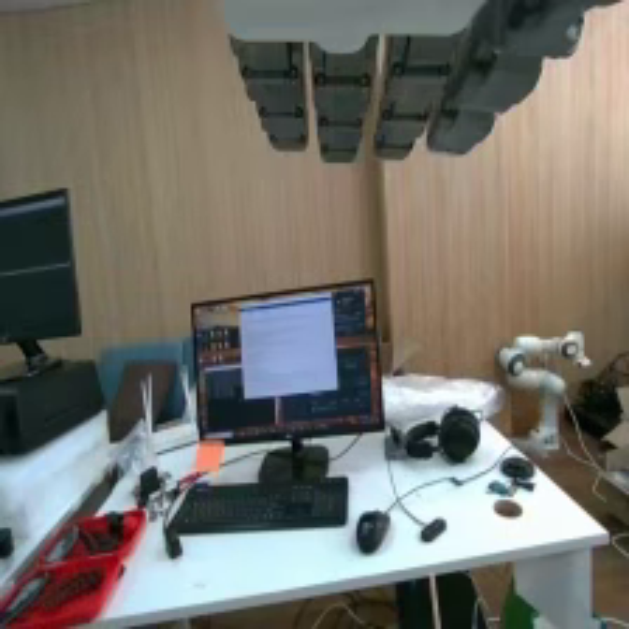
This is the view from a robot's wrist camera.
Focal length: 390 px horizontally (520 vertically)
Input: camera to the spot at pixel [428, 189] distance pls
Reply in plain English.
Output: Roughly 2.64 m.
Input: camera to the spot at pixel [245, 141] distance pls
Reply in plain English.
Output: Roughly 2.64 m.
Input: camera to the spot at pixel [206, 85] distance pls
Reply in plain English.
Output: Roughly 2.60 m.
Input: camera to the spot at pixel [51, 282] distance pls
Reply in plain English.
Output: Roughly 1.17 m.
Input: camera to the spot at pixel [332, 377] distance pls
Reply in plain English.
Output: Roughly 1.08 m.
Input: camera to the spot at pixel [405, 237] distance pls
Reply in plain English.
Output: Roughly 2.65 m.
